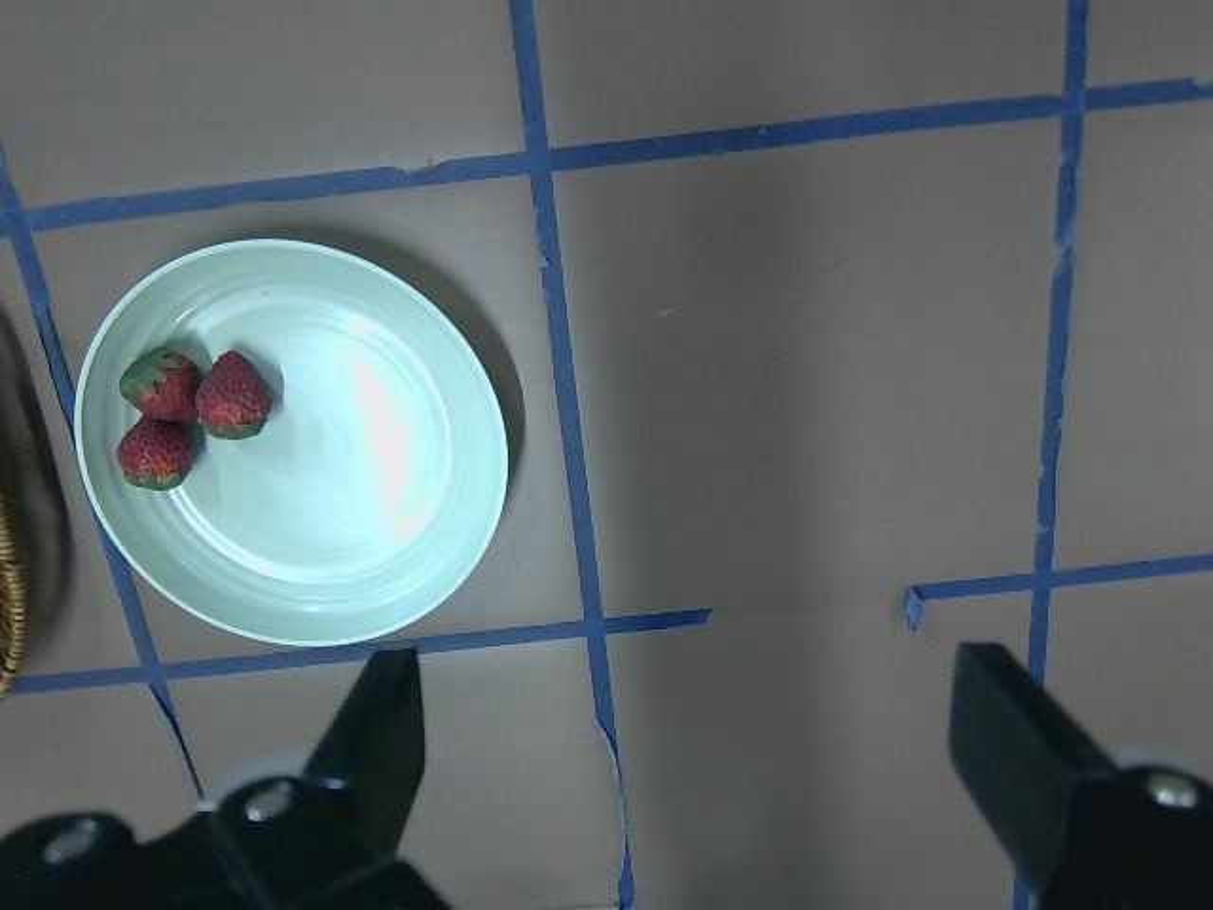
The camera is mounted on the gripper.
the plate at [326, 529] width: 197 mm
